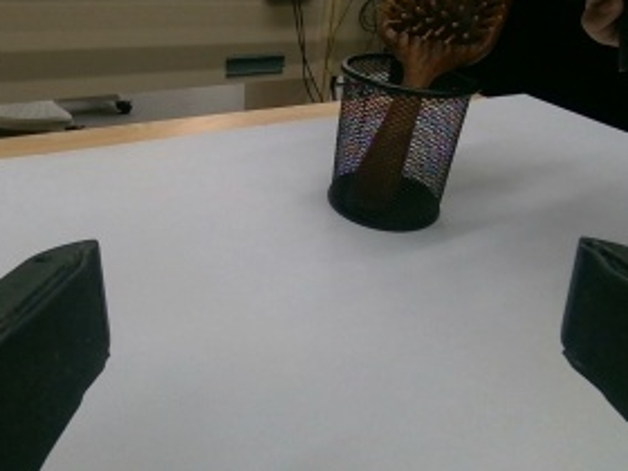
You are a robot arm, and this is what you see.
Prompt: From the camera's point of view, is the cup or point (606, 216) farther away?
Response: Point (606, 216).

